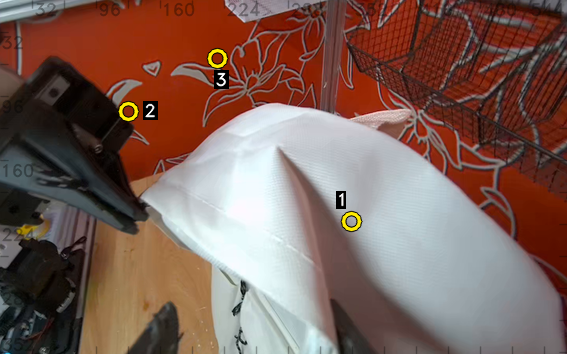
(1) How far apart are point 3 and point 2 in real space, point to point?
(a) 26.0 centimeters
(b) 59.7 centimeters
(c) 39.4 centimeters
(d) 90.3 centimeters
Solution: (a)
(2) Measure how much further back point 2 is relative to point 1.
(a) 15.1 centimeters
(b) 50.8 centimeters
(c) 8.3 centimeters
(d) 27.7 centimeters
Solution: (b)
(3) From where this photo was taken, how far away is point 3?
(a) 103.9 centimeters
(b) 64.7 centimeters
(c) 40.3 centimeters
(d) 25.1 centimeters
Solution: (b)
